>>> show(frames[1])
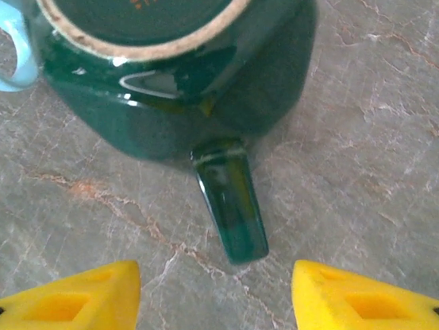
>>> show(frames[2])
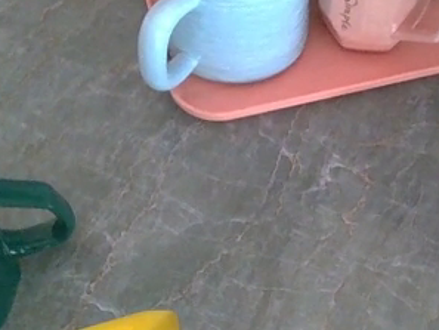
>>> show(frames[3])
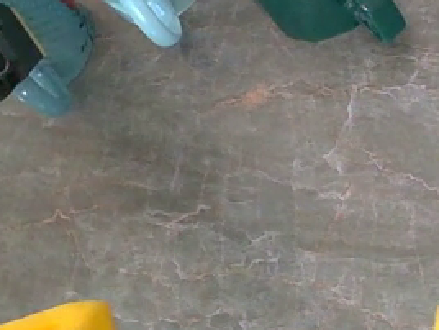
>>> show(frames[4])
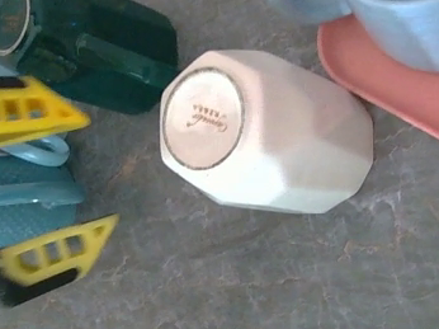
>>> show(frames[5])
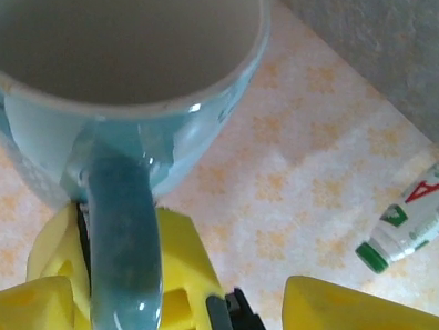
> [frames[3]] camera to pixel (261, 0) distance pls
Looks like 34.9 cm.
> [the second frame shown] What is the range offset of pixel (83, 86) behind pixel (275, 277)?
My estimate is 7.1 cm.
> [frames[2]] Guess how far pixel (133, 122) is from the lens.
Looks like 38.4 cm.
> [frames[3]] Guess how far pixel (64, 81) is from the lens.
45.2 cm.
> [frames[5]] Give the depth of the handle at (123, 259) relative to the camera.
Depth: 9.5 cm.
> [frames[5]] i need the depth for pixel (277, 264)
Close to 72.4 cm.
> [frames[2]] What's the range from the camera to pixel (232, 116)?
It's roughly 36.9 cm from the lens.
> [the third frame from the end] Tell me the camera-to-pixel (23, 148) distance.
The depth is 46.3 cm.
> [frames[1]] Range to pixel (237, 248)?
That's 10.2 cm.
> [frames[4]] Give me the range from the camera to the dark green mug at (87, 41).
Roughly 31.4 cm.
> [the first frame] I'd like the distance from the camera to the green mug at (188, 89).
Its depth is about 5.7 cm.
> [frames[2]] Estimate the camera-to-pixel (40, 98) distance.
Estimated at 39.6 cm.
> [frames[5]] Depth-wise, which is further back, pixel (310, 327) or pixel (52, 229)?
Pixel (52, 229) is further.
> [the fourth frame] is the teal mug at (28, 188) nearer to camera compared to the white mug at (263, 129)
Nope.
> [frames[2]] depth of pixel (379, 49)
39.2 cm, roughly.
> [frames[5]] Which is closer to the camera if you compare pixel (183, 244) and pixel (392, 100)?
Pretty sure it's pixel (183, 244).
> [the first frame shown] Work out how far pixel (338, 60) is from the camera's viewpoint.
Estimated at 16.5 cm.
